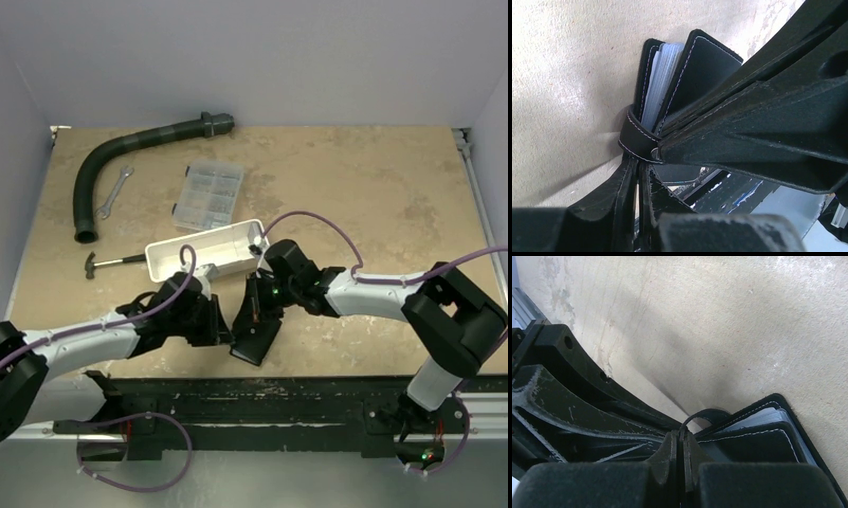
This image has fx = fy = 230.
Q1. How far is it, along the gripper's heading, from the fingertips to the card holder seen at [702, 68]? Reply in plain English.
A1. The card holder seen at [702, 68]: 46mm.

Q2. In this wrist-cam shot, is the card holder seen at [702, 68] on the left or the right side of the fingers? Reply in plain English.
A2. Right!

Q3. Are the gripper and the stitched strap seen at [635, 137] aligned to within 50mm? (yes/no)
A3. yes

